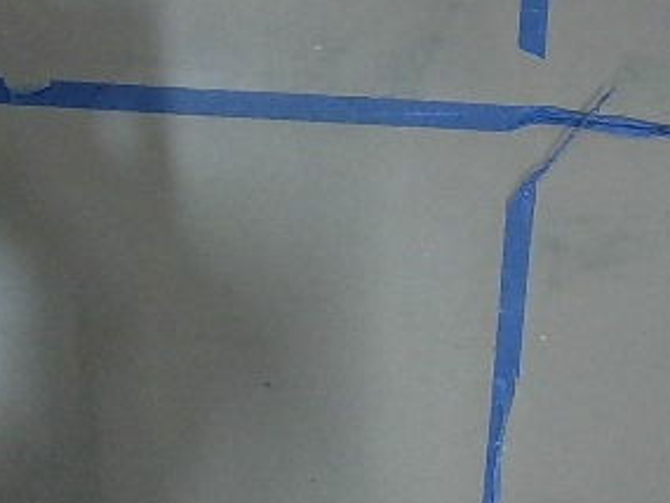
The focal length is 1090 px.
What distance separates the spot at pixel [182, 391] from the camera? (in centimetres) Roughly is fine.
About 43 cm from the camera.
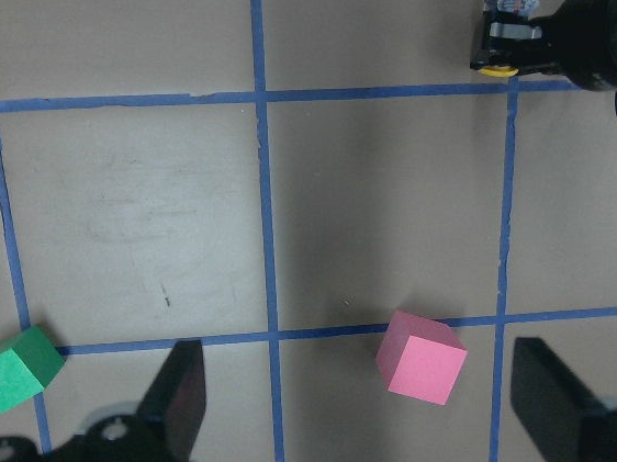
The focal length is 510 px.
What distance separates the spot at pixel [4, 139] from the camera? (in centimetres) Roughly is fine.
About 46 cm from the camera.
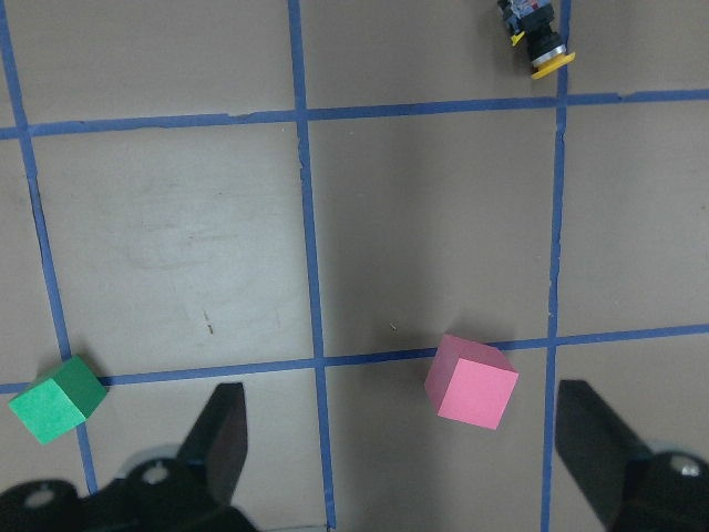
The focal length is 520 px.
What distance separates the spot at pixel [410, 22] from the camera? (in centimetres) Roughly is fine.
About 45 cm from the camera.
